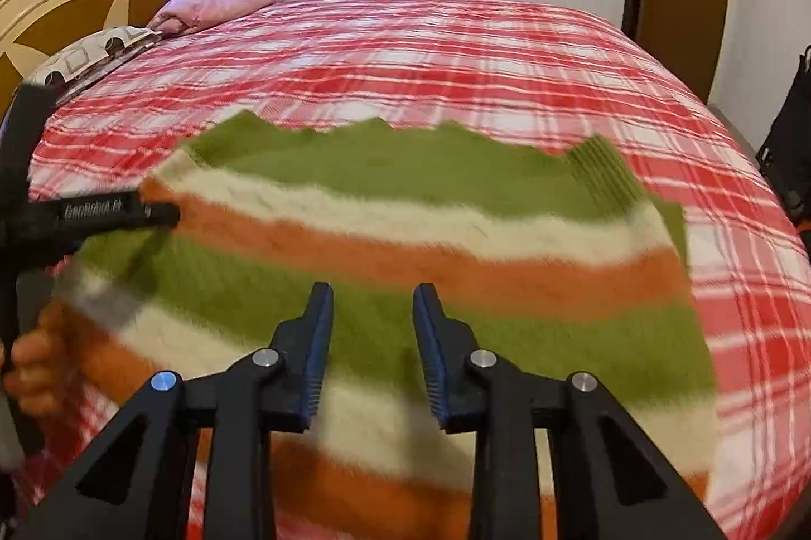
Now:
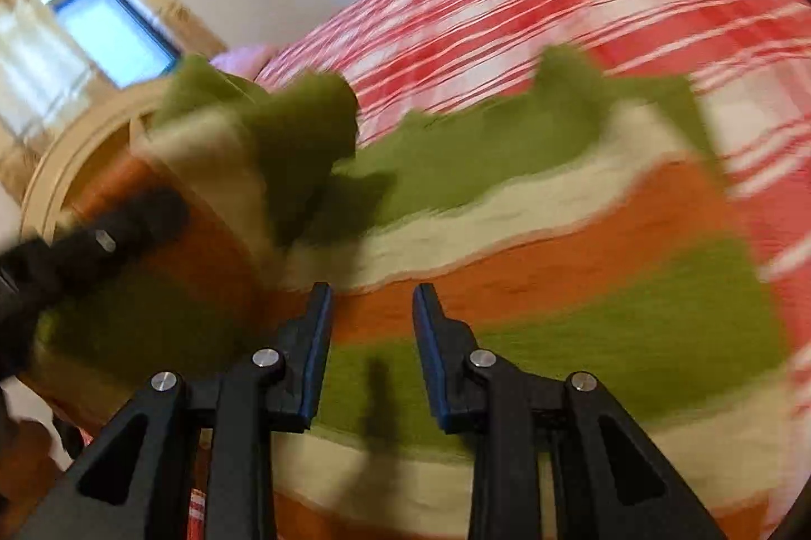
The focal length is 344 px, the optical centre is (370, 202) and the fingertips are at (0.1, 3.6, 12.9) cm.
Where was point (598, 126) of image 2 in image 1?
[622, 207]
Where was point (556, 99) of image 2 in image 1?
[590, 174]
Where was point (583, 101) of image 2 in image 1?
[614, 185]
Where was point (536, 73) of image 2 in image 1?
[570, 148]
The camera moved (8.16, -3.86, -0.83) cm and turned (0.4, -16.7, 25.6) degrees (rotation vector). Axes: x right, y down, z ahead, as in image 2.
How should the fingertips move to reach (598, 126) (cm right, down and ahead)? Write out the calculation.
In image 1: (622, 207)
Lens distortion: too large to triangulate
Estimated depth ~ 13.0 cm
Right of the camera ~ 10.5 cm
Down from the camera ~ -3.5 cm
From the fingertips = (right, down, depth) - fingertips = (10.5, -3.5, 13.0) - (0.1, 3.6, 12.9) = (10.4, -7.1, 0.1) cm
Between the fingers? no
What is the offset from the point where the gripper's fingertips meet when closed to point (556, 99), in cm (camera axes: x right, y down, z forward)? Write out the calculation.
In image 1: (590, 174)
Lens distortion: too large to triangulate
Estimated depth ~ 16.5 cm
Right of the camera ~ 10.4 cm
Down from the camera ~ -5.8 cm
From the fingertips = (right, down, depth) - fingertips = (10.4, -5.8, 16.5) - (0.1, 3.6, 12.9) = (10.3, -9.4, 3.6) cm
Between the fingers? no
